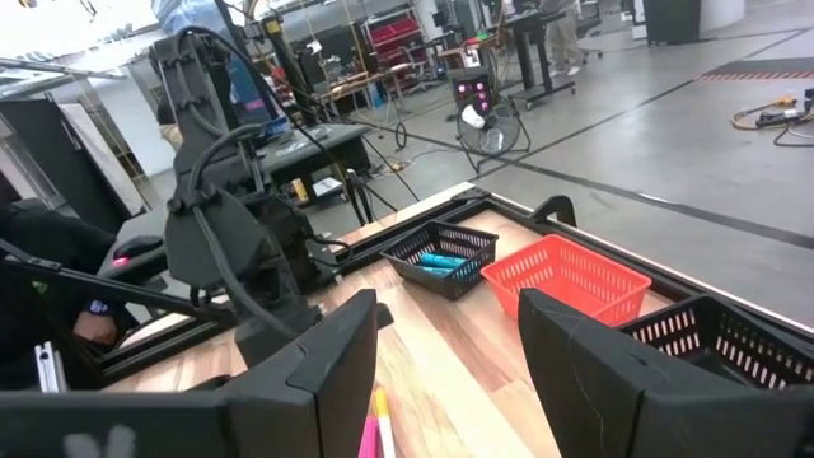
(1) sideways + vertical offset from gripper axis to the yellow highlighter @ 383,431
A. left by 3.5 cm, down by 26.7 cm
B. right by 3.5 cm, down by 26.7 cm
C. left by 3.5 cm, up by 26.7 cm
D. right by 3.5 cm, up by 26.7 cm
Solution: A
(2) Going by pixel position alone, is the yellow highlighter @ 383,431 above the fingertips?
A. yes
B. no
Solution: B
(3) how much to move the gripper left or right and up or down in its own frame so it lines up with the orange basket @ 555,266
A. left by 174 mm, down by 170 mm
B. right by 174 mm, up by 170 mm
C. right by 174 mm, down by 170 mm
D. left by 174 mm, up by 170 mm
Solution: C
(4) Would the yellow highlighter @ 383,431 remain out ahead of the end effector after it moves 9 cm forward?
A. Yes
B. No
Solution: A
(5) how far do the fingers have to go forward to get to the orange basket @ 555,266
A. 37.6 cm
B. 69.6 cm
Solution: A
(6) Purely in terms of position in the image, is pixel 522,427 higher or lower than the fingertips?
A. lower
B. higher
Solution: A
